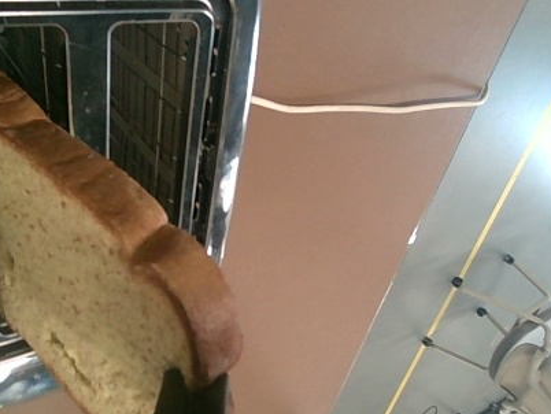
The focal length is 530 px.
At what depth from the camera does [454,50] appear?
2.052 feet

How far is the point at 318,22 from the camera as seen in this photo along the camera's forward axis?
1.594 ft

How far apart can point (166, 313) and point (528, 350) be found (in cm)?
313.8

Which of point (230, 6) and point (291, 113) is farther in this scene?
point (291, 113)

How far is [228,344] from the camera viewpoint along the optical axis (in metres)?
0.15

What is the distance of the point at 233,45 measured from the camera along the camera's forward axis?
8.73 inches

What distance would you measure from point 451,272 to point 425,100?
259.5cm

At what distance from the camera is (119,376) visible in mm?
174

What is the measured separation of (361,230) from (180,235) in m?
0.58

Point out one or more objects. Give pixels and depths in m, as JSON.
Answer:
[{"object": "bread", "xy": [87, 292], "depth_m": 0.168}]

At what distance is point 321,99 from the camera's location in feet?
1.77

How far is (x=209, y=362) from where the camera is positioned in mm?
143

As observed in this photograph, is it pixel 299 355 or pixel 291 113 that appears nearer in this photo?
pixel 291 113

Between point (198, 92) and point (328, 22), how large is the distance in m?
0.30

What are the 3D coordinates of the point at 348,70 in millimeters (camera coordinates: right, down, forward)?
(73, -138, 543)

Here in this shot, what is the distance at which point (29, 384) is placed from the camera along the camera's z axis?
0.25 meters

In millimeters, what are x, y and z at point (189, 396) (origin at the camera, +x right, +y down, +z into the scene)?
(-24, 53, 146)
